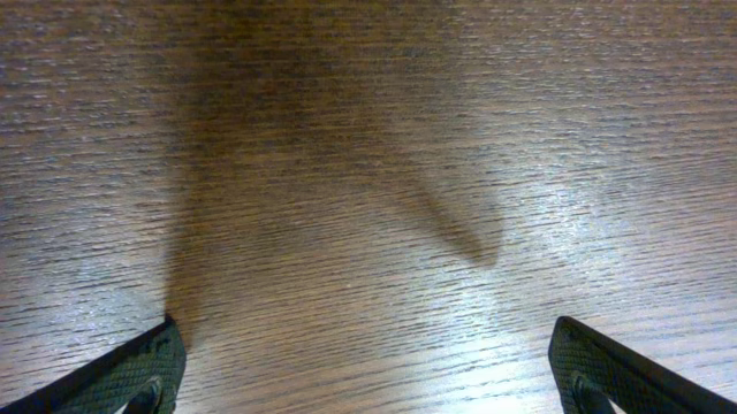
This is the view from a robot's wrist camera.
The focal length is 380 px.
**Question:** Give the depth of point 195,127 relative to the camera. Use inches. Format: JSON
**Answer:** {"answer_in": 3.0}

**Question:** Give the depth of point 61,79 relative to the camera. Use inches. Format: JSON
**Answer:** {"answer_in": 2.7}

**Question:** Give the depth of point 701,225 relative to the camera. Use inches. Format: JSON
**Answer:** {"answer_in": 4.6}

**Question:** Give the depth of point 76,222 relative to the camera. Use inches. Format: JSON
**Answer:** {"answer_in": 3.1}

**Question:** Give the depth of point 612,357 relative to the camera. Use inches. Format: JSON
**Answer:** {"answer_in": 2.8}

